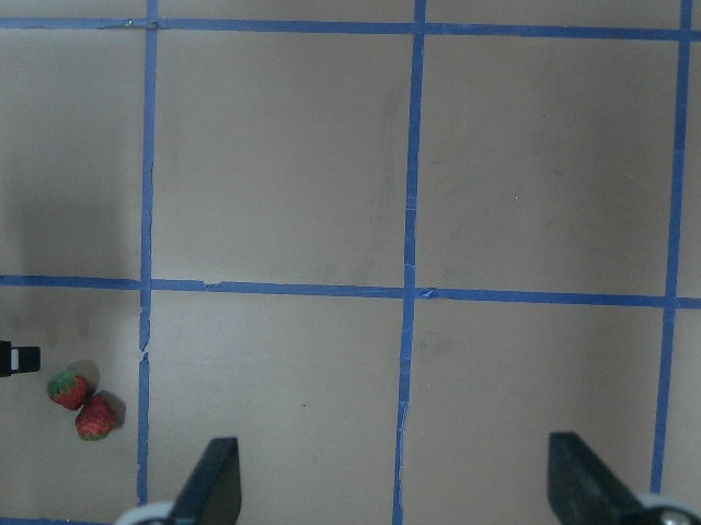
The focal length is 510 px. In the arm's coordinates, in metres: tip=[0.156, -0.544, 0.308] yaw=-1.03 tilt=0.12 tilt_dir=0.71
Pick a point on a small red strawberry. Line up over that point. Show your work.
Small red strawberry: at (67, 388)
Spot straight below the gripper: (376, 330)
Error right in the image ≈ -0.283 m
Error up in the image ≈ -0.047 m
Image right, in the arm's axes = (cos(yaw), sin(yaw)) = (cos(-1.03), sin(-1.03)) = (0.515, -0.857)
Image up, in the arm's axes = (-sin(yaw), cos(yaw)) = (0.857, 0.515)
Move = error right × image right + error up × image up = -0.283 × (0.515, -0.857) + (-0.047) × (0.857, 0.515) = (-0.186, 0.218) m
Goal = tip + move = (0.156, -0.544) + (-0.186, 0.218) = (-0.030, -0.326) m
Length of the move = √((-0.186)² + 0.218²) = 0.287 m
Lined up before moving (within 0.02 m)? 0.287 ≥ 0.02, so no
